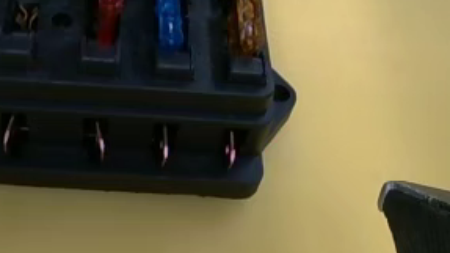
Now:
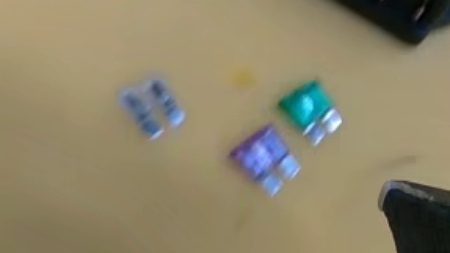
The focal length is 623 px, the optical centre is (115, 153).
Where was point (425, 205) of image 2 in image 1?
on the gripper
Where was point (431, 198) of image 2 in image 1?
on the gripper
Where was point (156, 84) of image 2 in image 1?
out of view
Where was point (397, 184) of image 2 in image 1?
on the gripper
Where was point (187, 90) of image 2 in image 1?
out of view
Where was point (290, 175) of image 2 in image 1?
out of view
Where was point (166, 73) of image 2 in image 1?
out of view
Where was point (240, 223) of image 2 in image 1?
out of view
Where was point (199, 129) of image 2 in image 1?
out of view
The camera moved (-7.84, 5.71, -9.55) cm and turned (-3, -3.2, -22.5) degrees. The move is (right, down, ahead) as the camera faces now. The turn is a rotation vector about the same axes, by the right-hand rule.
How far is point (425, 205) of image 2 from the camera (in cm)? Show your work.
Same point in image 1: it moves with the camera, so can't triangulate
Estimated depth ≈ 8.9 cm
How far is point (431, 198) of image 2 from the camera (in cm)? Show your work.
Same point in image 1: it moves with the camera, so can't triangulate
Estimated depth ≈ 8.9 cm
